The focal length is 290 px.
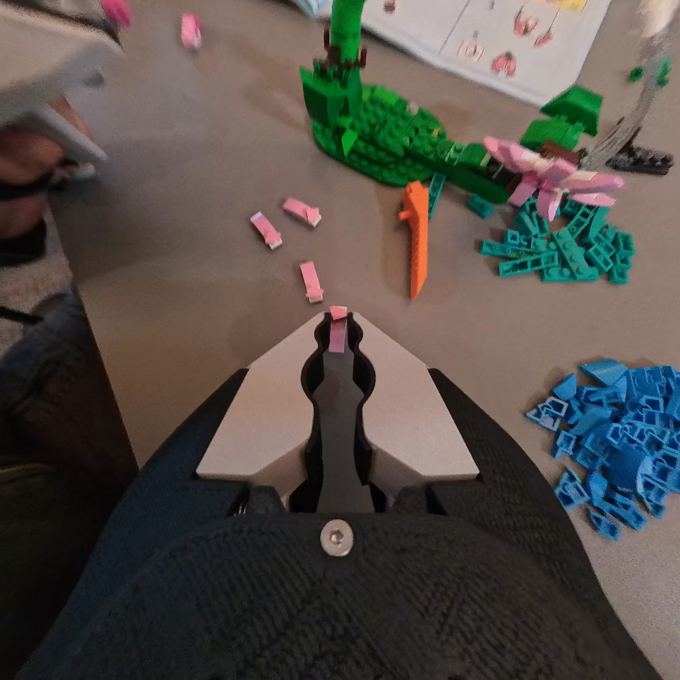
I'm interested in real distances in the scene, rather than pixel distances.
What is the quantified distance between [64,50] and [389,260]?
14.7 cm

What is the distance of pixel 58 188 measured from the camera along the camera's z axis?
0.19m

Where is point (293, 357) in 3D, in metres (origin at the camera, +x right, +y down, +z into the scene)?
(-0.017, 0.006, 0.101)

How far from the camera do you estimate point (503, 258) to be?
17.6cm

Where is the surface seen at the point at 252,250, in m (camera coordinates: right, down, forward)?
(-0.055, -0.056, 0.178)

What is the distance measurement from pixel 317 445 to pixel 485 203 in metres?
0.18

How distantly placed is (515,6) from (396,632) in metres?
0.37

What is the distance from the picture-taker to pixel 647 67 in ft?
0.34

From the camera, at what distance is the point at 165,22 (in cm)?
21.6

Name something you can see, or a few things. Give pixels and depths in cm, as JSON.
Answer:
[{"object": "grey table", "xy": [184, 184], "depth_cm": 18.8}, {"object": "pink flower", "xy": [551, 180], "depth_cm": 11.9}, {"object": "instruction booklet", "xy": [497, 37], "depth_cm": 21.1}, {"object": "stem", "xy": [346, 34], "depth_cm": 14.7}]

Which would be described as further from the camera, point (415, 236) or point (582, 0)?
point (582, 0)

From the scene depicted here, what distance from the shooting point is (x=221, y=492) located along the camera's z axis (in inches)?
2.41

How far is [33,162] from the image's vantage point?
114 mm

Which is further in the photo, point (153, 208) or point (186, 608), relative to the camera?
point (153, 208)

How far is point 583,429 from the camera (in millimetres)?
149

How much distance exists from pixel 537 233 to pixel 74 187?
0.974 ft

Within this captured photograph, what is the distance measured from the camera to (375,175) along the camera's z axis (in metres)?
0.18

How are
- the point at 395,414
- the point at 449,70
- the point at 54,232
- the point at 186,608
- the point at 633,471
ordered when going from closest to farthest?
the point at 186,608 < the point at 395,414 < the point at 633,471 < the point at 449,70 < the point at 54,232
